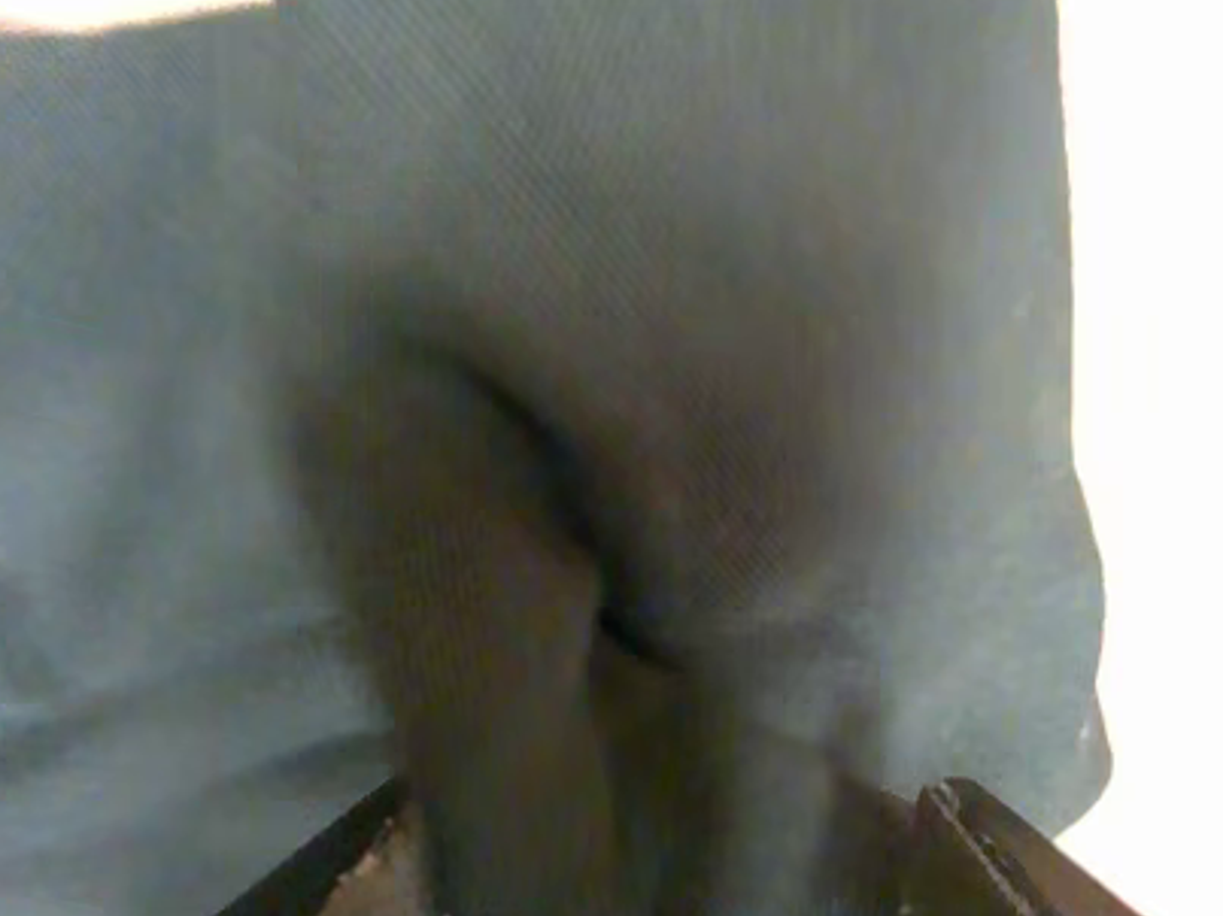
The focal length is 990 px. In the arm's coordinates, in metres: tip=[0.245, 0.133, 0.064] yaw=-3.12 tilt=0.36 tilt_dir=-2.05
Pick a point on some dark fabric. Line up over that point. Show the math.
Dark fabric: pixel (526, 250)
Where the gripper would land: (647, 754)
Gap right in the image ≈ -0.013 m
Gap up in the image ≈ 0.057 m
Image right, in the arm's axes = (cos(yaw), sin(yaw)) = (cos(-3.12), sin(-3.12)) = (-1.000, -0.022)
Image up, in the arm's axes = (-sin(yaw), cos(yaw)) = (0.022, -1.000)
Move = gap right × image right + gap up × image up = -0.013 × (-1.000, -0.022) + 0.057 × (0.022, -1.000) = (0.014, -0.057) m
New position = tip + move = (0.245, 0.133) + (0.014, -0.057) = (0.259, 0.076) m
Length of the move = √(0.014² + (-0.057)²) = 0.059 m
Lined up before the move (within 0.02 m)? 0.059 ≥ 0.02, so no
